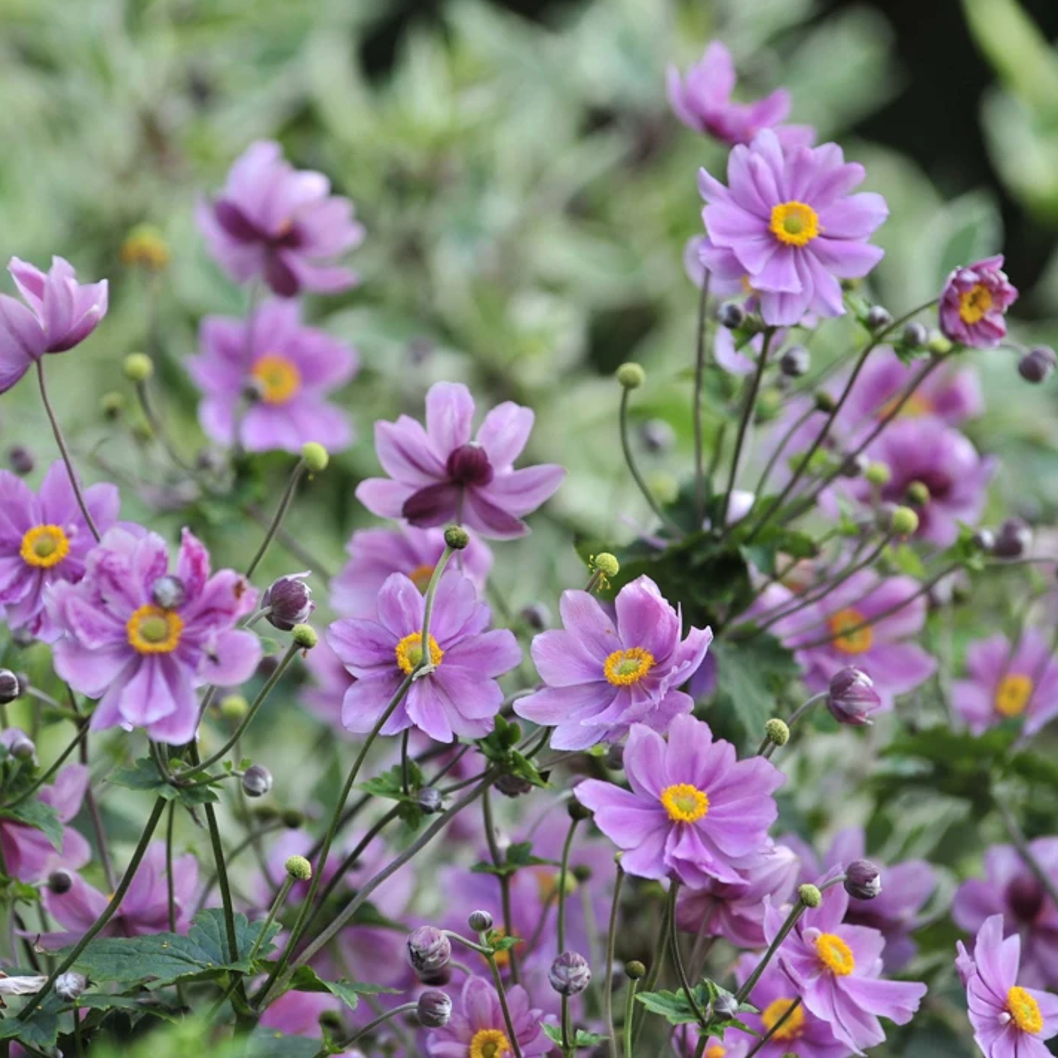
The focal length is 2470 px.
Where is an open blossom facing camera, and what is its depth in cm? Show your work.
Position in the image: (152, 633)
Edge pixels: (110, 531), (193, 736)
Size in pixels = √((193 − 110)² + (736 − 531)²) = 221 px
Actual size ≈ 6.0 cm
Depth = focal length × actual size ÷ size in pixels = 2470 × 6.0 ÷ 221 = 67.1 cm
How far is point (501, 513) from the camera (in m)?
0.770
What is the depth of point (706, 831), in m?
0.705
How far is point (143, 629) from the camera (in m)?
0.670
